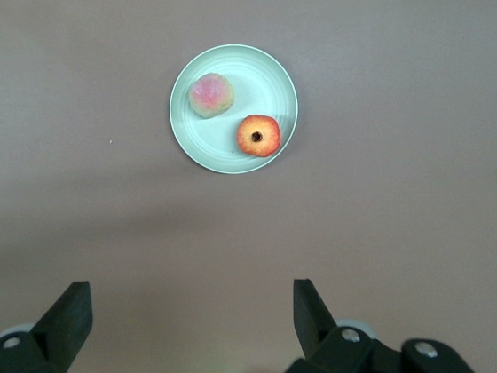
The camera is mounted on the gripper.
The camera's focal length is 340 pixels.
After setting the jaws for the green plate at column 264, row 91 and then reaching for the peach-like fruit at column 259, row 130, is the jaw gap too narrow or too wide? Too wide
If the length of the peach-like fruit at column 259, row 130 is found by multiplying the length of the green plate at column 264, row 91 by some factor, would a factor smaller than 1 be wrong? No
